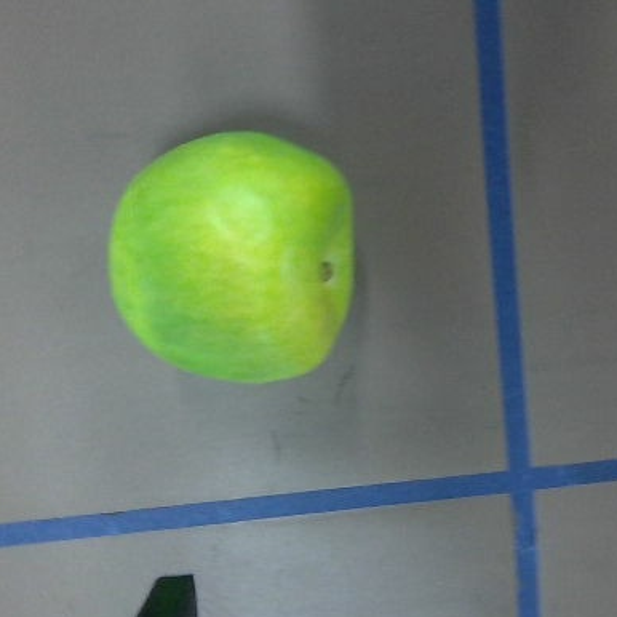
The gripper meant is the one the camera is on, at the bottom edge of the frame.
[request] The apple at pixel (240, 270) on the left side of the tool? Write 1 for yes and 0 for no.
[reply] 1
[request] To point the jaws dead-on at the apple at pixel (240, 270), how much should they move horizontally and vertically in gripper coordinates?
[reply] Go 49 millimetres to the left and 66 millimetres up.
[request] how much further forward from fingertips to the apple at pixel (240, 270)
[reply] 67 millimetres along the approach axis.
